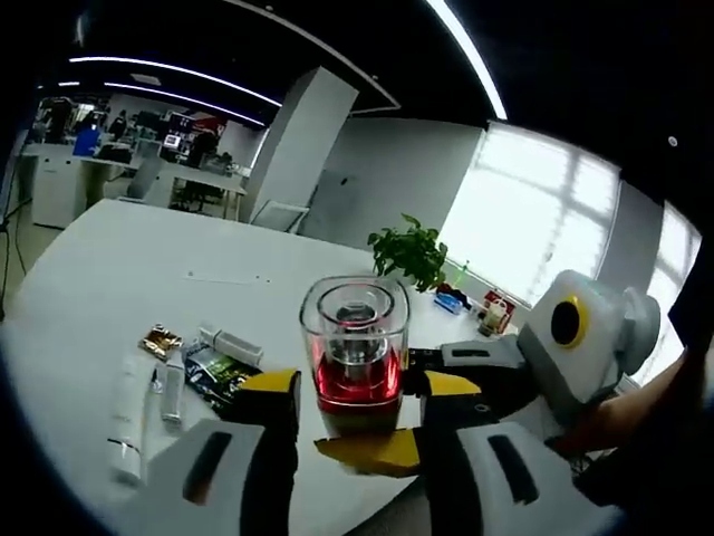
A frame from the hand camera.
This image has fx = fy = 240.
[request] Camera-to-surface at <249, 136> range in meters?
[reply] approximately 5.0 m
[request] More than 0.2 m between the camera and the surface at <408, 371>?
[reply] nope
[request] Depth to the surface at <304, 225>, please. Give it in meters.
[reply] approximately 4.1 m
[request] the surface at <330, 412> vs the surface at <486, 152>, which is further away
[reply] the surface at <486, 152>
[request] Who is nearer to the camera, the surface at <253, 337> or the surface at <205, 118>?
[reply] the surface at <253, 337>
[request] If you measured straight from the surface at <205, 118> to the surface at <408, 371> with a ruler, what would you get in meters?
[reply] approximately 6.8 m
